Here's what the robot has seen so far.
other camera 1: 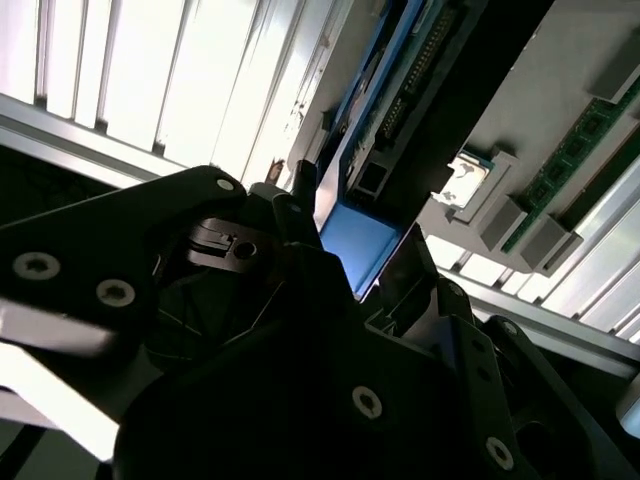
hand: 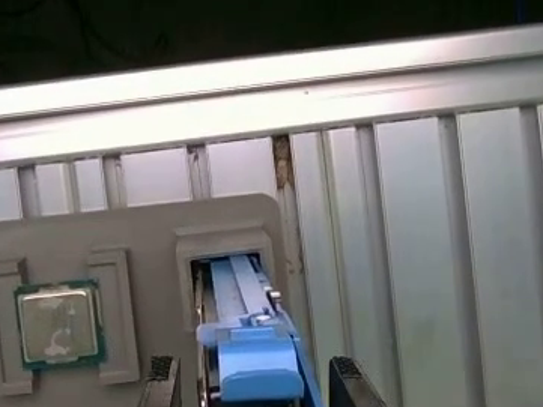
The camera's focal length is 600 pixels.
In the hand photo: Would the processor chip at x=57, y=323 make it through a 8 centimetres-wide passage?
Yes

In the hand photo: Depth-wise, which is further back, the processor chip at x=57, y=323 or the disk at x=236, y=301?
The processor chip

